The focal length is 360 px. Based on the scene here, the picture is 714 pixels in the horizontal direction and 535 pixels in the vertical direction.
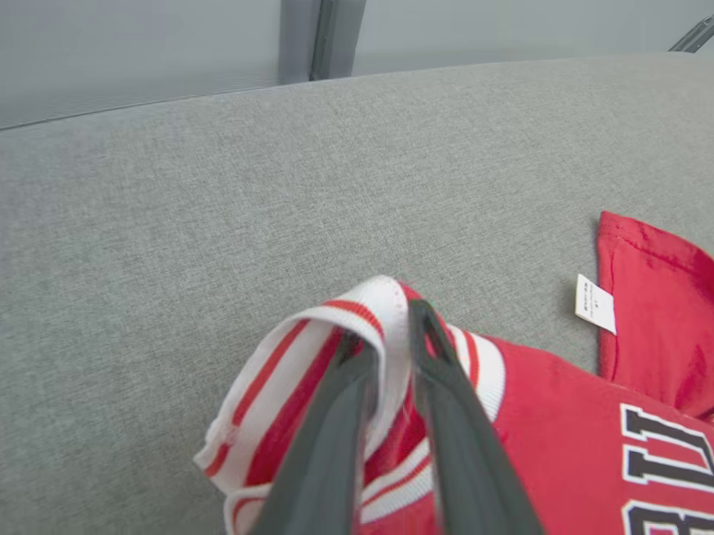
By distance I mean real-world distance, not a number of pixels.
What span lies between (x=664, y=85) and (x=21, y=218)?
51.9 centimetres

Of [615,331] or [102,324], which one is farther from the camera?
[615,331]

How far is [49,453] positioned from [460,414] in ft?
0.476

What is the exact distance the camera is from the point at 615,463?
0.121 m

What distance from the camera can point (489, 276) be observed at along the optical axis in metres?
0.189

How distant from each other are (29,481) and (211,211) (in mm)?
119

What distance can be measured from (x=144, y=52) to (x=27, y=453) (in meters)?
0.465

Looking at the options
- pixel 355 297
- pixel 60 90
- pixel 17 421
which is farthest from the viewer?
pixel 60 90

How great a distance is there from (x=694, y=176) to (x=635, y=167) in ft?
0.243

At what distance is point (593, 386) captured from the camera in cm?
12.8

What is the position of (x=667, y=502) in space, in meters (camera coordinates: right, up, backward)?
(0.121, -0.092, -0.120)

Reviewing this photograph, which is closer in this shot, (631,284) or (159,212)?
(159,212)

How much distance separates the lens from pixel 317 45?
0.517 metres

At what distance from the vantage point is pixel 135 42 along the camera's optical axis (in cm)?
43.4

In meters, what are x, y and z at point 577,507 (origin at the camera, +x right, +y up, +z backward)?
(0.078, -0.085, -0.114)

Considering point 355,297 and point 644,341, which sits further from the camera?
point 644,341

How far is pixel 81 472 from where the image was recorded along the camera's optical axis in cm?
12.9

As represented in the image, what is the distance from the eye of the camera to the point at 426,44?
596mm

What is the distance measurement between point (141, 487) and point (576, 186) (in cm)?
28.3

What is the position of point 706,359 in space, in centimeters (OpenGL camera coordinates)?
(21.2, -5.6, -19.0)

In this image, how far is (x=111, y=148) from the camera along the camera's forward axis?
0.185 m

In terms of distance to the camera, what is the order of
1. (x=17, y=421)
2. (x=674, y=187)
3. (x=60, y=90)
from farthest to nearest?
(x=60, y=90), (x=674, y=187), (x=17, y=421)

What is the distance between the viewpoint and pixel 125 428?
0.446 feet
